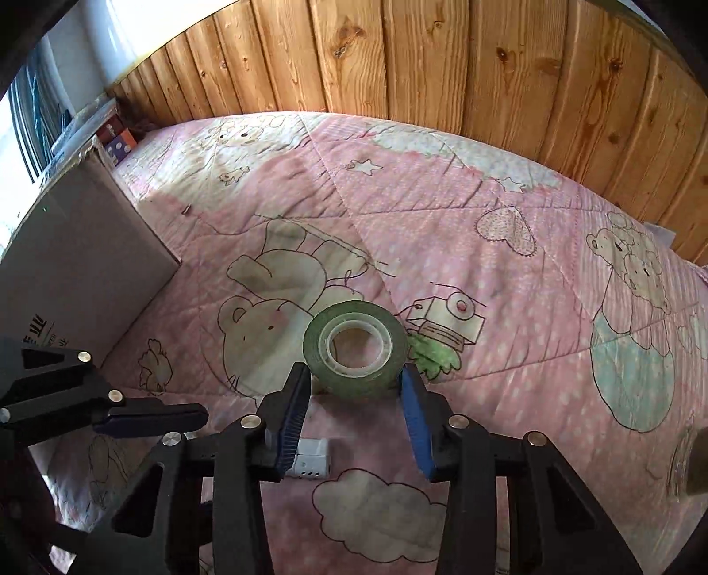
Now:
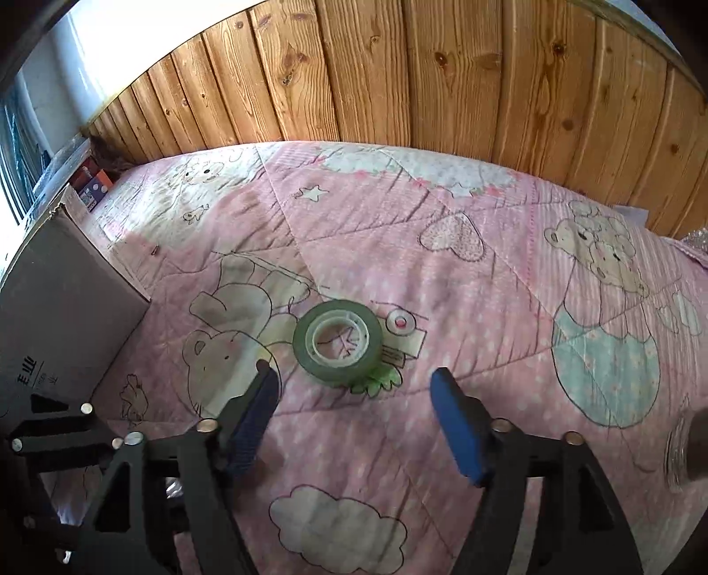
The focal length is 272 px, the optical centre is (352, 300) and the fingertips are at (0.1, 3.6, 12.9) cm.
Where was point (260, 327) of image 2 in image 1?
[313, 298]
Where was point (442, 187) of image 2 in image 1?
[494, 179]
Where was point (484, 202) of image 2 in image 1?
[534, 200]
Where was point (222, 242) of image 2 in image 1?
[267, 206]
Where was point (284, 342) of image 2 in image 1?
[340, 315]
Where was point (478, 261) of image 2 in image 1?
[530, 256]
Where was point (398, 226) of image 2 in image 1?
[454, 211]
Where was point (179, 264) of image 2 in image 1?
[216, 225]
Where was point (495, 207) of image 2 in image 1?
[544, 207]
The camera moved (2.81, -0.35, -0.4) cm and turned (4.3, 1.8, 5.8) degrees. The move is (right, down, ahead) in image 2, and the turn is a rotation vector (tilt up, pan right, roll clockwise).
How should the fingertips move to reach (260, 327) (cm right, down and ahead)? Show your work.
Match in image 1: (313, 298)
Lens distortion: too large to triangulate
Depth by eye ~ 15.6 cm
Right of the camera ~ -5.5 cm
Down from the camera ~ 1.6 cm
Offset = (right, down, depth) - fingertips = (-5.5, 1.6, 15.6) - (0.1, 3.6, 12.9) = (-5.6, -2.0, 2.7) cm
Between the fingers? no
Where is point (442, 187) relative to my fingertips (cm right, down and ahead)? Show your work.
Match in image 1: (494, 179)
Lens distortion: too large to triangulate
Depth by eye ~ 20.1 cm
Right of the camera ~ 7.4 cm
Down from the camera ~ -9.3 cm
Offset = (right, down, depth) - fingertips = (7.4, -9.3, 20.1) - (0.1, 3.6, 12.9) = (7.3, -12.9, 7.2) cm
Between the fingers? no
